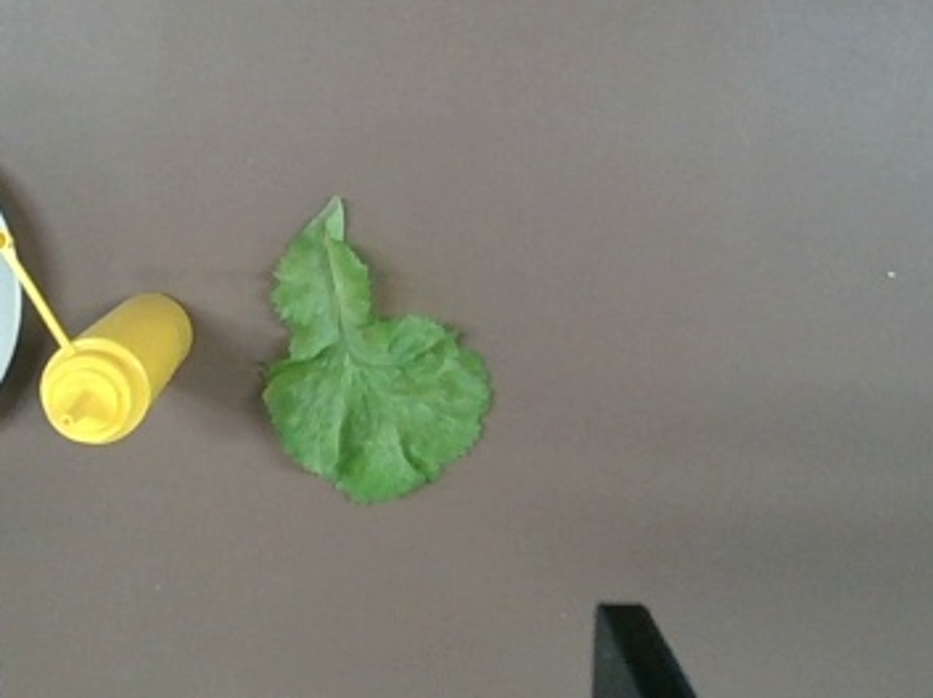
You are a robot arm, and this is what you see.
In the horizontal range covered by the yellow mustard bottle at [114, 371] and the green lettuce leaf, is the yellow mustard bottle at [114, 371] at the right or left end?
Left.
If you cropped inward from the right edge of this photo, which would be cut off first, the green lettuce leaf or the yellow mustard bottle at [114, 371]?
The green lettuce leaf.
